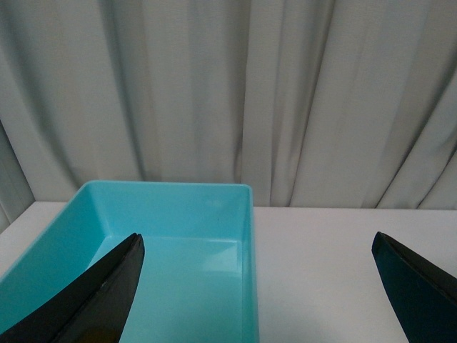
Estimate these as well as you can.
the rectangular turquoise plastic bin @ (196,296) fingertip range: 0.306 meters
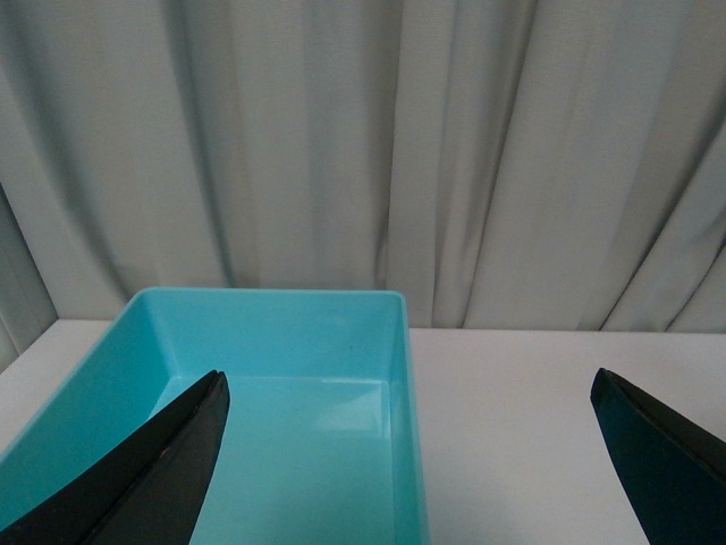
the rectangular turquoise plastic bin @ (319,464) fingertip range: 0.307 meters
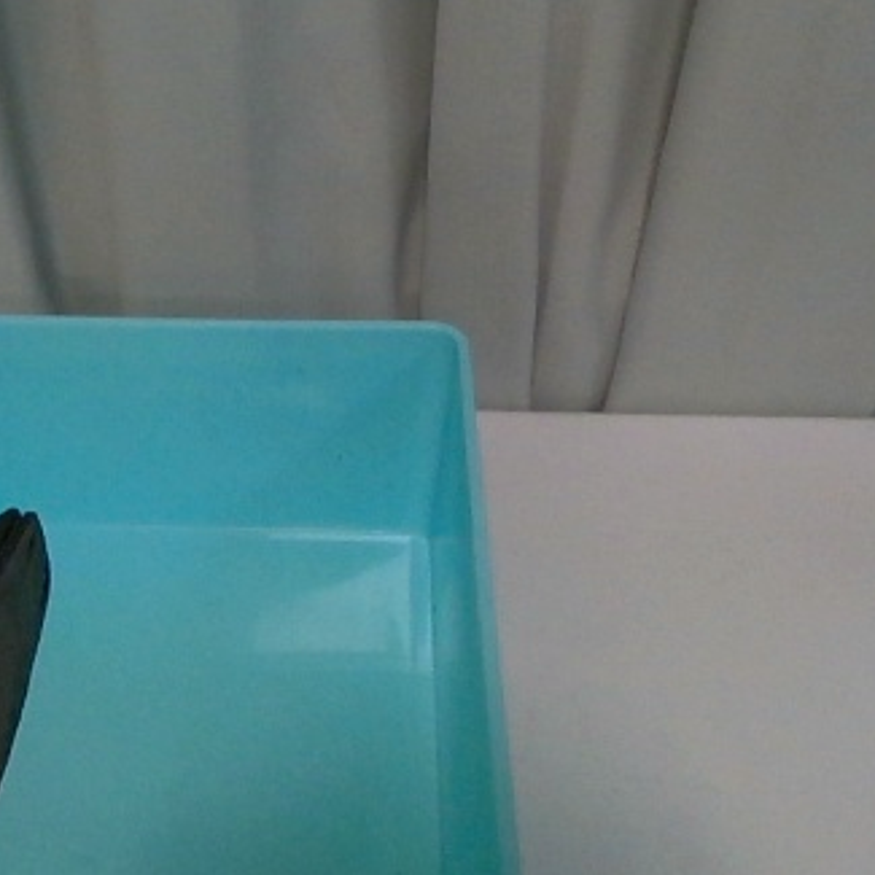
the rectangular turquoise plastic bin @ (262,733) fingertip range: 0.307 meters
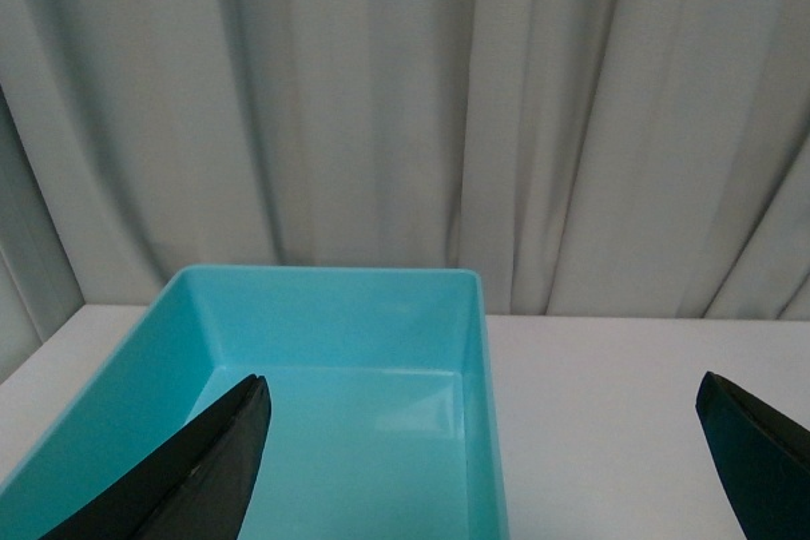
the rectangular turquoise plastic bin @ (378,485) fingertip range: 0.301 meters
